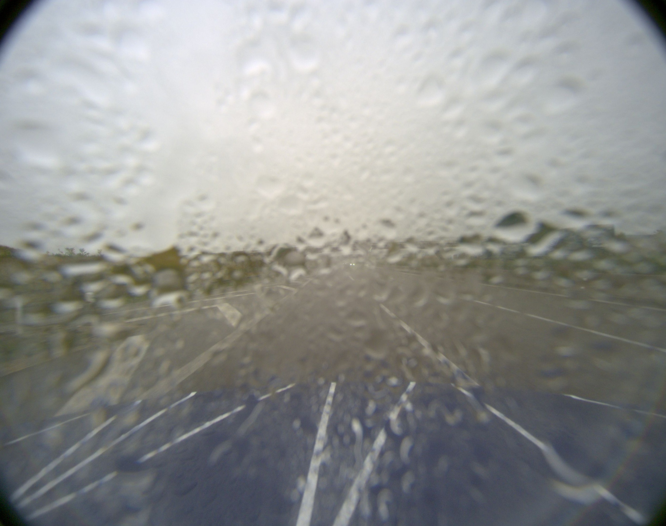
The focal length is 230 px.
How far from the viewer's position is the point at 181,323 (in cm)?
720

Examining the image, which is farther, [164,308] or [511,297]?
[164,308]

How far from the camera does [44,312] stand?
45.5ft

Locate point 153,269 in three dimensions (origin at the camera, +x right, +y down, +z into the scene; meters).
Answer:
(-33.59, 0.75, 43.54)

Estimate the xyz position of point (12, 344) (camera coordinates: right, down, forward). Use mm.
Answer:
(-8205, 1994, 5960)

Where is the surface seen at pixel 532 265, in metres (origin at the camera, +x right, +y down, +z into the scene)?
(10.52, 0.01, 12.44)

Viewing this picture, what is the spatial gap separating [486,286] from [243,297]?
13.7 m

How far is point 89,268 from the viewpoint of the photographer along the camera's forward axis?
1607 inches

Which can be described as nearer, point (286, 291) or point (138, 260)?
point (286, 291)

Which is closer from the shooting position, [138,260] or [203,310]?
[203,310]

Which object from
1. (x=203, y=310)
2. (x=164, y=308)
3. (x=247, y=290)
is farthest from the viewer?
(x=247, y=290)

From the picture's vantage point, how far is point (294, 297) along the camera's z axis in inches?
472

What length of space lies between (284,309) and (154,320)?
4.28m

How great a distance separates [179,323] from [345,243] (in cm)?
6437

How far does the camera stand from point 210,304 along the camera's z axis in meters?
10.8

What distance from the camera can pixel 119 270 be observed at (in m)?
41.5

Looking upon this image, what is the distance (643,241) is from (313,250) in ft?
203

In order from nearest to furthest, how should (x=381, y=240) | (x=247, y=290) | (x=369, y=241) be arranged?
(x=247, y=290)
(x=381, y=240)
(x=369, y=241)

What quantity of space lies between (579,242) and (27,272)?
66.2 metres

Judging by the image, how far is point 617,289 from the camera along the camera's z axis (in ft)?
27.1

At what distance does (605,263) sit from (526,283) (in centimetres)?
309

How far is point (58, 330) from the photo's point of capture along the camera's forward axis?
23.2 ft

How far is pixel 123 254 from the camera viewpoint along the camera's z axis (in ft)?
195
